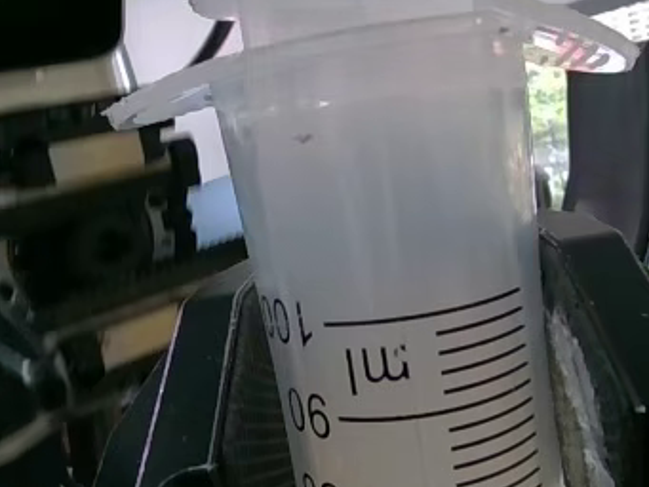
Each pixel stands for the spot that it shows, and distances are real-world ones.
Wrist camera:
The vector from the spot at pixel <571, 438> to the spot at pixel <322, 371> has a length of 2.8 cm.
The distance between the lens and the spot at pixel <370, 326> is 7.8 cm.
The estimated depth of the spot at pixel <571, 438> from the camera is 8.0 cm.
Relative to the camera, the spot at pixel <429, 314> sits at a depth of 7.7 cm.
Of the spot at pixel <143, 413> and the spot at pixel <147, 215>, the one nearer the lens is the spot at pixel <143, 413>.
